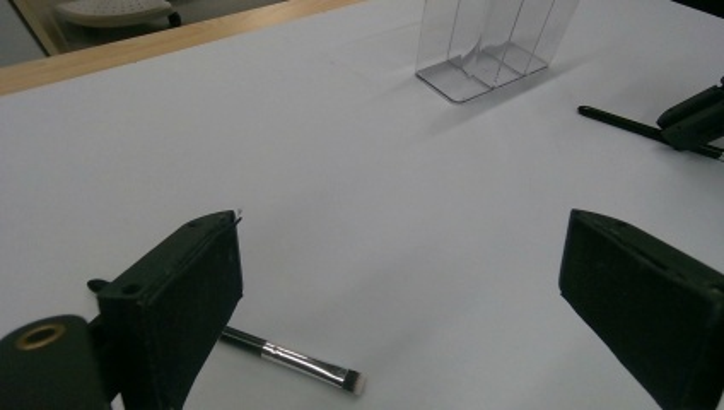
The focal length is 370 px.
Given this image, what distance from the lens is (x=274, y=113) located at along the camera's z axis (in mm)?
294

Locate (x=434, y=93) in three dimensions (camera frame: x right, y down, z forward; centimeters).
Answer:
(6.4, -9.5, 31.8)

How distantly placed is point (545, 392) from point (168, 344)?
6.58 inches

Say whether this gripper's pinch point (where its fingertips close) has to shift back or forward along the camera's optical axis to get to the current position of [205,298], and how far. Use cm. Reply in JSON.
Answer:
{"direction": "back", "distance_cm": 3.7}

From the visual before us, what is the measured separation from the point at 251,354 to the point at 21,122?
0.866 feet

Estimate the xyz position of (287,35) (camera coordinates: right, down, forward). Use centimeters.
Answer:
(-7.5, -17.3, 37.8)

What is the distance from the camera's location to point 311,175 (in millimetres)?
251

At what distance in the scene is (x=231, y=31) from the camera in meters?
0.413

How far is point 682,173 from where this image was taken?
0.863 ft

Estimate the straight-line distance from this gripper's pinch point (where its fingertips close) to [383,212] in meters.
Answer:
0.120

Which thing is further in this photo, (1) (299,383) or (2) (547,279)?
(2) (547,279)

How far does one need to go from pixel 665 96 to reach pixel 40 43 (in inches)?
58.11

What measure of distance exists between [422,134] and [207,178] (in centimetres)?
15.8

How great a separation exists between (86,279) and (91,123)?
0.468ft

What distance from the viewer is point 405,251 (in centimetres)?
21.3

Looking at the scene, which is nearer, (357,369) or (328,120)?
(357,369)

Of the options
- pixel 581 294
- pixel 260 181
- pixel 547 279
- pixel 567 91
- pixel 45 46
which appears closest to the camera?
pixel 581 294

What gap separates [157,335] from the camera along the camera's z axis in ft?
0.199

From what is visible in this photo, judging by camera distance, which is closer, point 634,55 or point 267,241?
point 267,241

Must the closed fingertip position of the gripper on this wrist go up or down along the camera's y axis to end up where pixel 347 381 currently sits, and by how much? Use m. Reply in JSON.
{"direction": "down", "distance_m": 0.073}

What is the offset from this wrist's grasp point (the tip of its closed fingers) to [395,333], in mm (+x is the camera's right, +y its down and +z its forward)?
(6, 58, 69)

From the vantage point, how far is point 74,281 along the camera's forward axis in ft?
0.639

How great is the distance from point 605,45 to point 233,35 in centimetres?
40.0

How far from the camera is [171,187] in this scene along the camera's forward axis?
0.240 metres

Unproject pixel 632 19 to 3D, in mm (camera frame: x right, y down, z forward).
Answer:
(321, -217, 432)

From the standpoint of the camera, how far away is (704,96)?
0.264 meters

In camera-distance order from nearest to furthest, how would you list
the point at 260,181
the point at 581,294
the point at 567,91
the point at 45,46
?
the point at 581,294 < the point at 260,181 < the point at 567,91 < the point at 45,46
